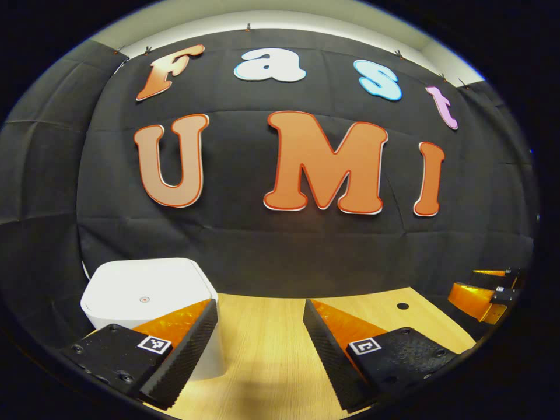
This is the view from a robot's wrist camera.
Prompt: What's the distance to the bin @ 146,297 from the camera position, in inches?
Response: 8 in

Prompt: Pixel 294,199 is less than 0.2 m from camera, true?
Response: no

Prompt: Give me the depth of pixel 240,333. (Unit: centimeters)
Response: 46 cm

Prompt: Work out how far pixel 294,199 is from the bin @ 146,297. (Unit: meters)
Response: 0.47 m

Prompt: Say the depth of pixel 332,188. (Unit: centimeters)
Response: 54 cm

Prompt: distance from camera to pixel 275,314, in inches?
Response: 23 in

